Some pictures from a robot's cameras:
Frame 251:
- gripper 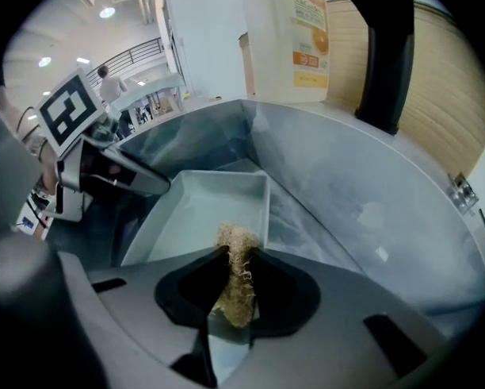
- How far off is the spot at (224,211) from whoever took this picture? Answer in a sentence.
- Measured from the camera, the spot at (224,211) is 18.5 centimetres away.
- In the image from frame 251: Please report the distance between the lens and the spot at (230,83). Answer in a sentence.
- From the lens, the spot at (230,83) is about 45.0 centimetres away.
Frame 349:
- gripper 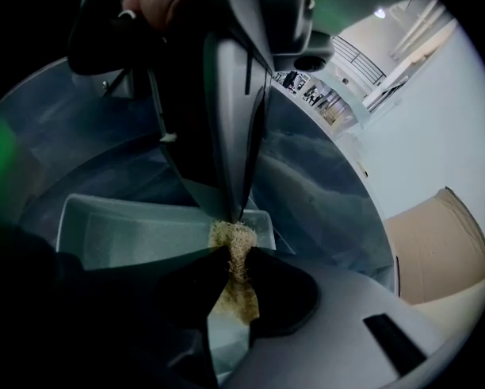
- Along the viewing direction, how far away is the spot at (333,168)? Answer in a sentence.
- The camera is separated from the spot at (333,168) by 8.6 centimetres.
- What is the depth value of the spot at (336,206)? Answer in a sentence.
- The estimated depth of the spot at (336,206) from the camera is 9.9 centimetres.
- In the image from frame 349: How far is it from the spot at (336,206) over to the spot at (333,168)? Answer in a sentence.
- The straight-line distance between the spot at (336,206) and the spot at (333,168) is 3.8 centimetres.
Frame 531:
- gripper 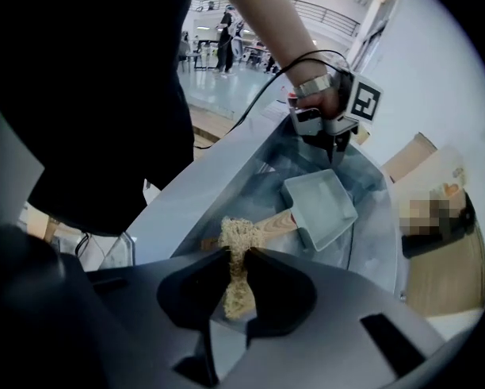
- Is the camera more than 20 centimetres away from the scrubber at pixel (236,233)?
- no
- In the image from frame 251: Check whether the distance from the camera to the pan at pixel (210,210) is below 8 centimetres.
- no
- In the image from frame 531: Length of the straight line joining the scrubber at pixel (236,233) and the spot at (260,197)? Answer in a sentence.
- The spot at (260,197) lies at a distance from the scrubber at pixel (236,233) of about 15.6 centimetres.
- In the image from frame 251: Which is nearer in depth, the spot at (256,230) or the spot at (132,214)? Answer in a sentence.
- Of the spot at (256,230) and the spot at (132,214), the one in front from the camera's view is the spot at (256,230).
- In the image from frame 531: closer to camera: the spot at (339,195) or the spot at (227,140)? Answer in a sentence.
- Between the spot at (339,195) and the spot at (227,140), the one closer to the camera is the spot at (227,140).
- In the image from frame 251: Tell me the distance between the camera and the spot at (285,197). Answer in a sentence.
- The z-distance from the camera to the spot at (285,197) is 19.5 centimetres.
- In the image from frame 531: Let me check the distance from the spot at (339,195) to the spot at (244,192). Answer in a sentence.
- Taking depth into account, the spot at (339,195) and the spot at (244,192) are 28.1 centimetres apart.
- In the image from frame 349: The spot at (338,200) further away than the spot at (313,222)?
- no
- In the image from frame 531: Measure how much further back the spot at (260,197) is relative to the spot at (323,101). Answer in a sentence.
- Subtracting the depth of the spot at (323,101) from that of the spot at (260,197) gives 12.1 centimetres.
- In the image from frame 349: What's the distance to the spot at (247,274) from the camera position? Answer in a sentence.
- The distance between the lens and the spot at (247,274) is 9.5 centimetres.
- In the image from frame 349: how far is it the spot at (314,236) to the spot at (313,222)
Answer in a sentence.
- The spot at (313,222) lies at a distance from the spot at (314,236) of about 2.4 centimetres.
